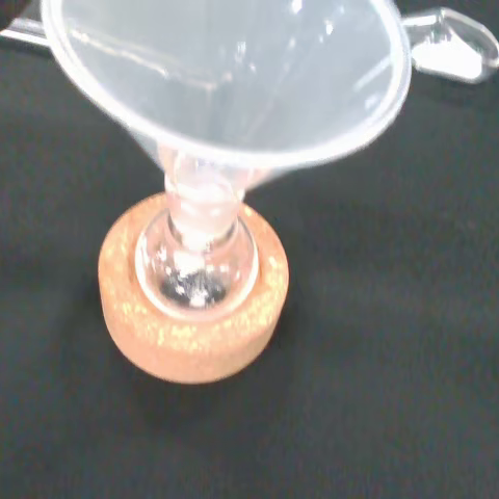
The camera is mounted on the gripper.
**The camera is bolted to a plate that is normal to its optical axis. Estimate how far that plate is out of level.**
33 deg

